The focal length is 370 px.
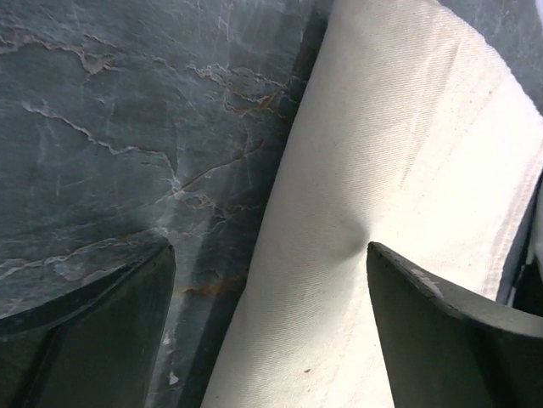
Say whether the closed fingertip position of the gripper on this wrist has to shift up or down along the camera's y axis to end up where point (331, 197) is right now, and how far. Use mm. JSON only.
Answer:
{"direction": "up", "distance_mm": 22}

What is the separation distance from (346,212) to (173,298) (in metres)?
0.083

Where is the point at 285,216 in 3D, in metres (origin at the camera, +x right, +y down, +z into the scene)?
(0.006, 0.005, 0.147)

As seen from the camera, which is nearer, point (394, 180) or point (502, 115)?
point (394, 180)

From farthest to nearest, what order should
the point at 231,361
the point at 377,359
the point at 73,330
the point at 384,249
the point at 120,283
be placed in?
the point at 377,359 > the point at 231,361 > the point at 384,249 > the point at 120,283 > the point at 73,330

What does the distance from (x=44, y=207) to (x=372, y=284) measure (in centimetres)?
11.6

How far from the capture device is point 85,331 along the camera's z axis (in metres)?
0.079

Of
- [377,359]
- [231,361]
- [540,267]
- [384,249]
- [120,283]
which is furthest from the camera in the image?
[540,267]

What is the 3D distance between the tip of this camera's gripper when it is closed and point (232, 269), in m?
0.034

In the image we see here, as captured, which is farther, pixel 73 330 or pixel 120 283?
pixel 120 283

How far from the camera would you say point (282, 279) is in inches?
5.75

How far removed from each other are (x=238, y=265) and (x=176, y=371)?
2.29 inches

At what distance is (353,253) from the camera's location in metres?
0.154

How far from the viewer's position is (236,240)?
0.172 meters

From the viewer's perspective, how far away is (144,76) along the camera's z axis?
123mm

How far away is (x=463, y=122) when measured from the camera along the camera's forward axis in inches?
7.04

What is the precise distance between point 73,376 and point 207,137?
9.6cm

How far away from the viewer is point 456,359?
7.6 centimetres

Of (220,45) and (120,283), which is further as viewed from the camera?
(220,45)

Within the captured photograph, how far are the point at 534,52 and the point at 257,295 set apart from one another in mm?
343

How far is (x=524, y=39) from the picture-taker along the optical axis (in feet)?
0.996

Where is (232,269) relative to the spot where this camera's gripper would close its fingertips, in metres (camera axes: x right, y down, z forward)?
(-0.017, 0.012, 0.027)

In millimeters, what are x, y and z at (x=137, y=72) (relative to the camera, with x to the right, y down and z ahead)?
(-44, -44, 122)

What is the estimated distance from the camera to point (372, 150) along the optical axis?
0.470 ft

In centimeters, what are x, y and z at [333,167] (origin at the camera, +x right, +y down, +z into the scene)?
(2.4, -1.4, 14.2)

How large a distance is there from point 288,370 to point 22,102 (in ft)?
0.445

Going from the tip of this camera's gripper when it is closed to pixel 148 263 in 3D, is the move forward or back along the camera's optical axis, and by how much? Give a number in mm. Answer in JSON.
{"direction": "back", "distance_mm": 30}
